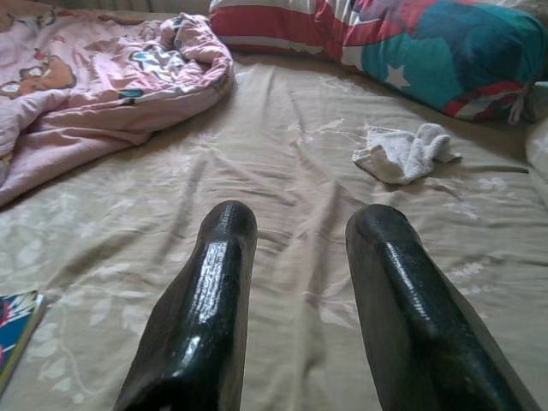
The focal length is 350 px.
What's the distance from my viewpoint to the white cloth @ x=402, y=153, in inches? Roughly is fine. -> approximately 20 inches
distance from the white cloth @ x=402, y=153 to the spot at pixel x=74, y=346, in inches? Roughly is fine. -> approximately 19 inches
What's the z-distance of the spot at pixel x=353, y=57 from the camera, in inches? Roughly is fine. -> approximately 28 inches
Check: the spot at pixel x=401, y=92 nearer than 40 inches to camera? Yes or no? -> yes
